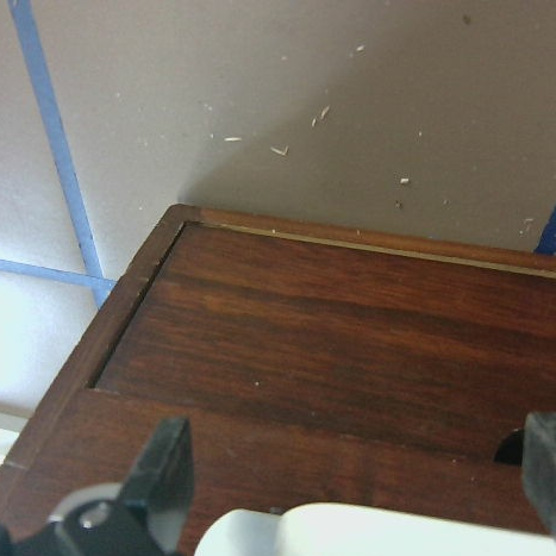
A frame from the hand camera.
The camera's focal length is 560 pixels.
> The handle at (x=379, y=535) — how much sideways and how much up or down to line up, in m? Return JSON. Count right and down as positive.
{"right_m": 0.005, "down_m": 0.022}
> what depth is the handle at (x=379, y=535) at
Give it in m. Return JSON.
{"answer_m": 0.143}
